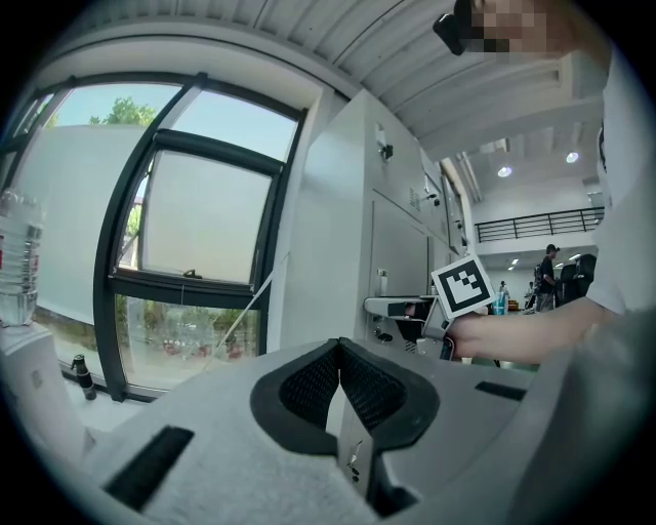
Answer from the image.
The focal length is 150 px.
The spot at <191, 312> sits 69.1 cm from the camera.
The spot at <464, 278> sits 15.7 cm from the camera.
The spot at <373, 263> sits 30.0 cm from the camera.
